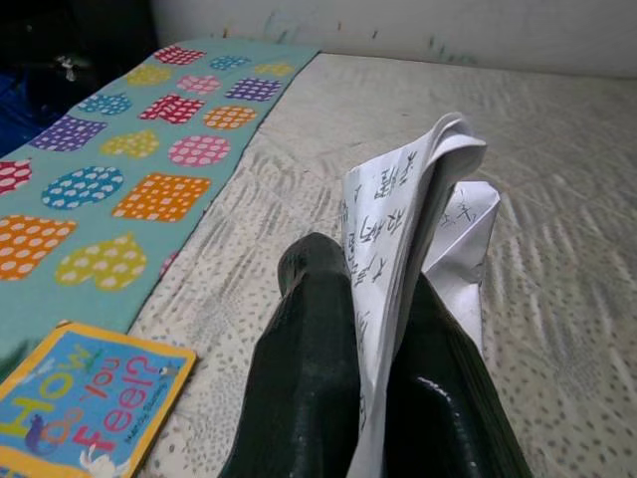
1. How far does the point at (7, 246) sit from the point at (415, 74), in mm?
Approx. 1096 mm.
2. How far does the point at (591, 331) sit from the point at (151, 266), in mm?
Approx. 595 mm.
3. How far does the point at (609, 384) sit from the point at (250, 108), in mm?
Approx. 887 mm.
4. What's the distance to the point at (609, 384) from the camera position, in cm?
Approx. 45.3 cm.
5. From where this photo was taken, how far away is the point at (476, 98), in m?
Approx. 1.086 m.
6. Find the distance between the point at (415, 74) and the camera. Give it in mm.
Approx. 1219 mm.
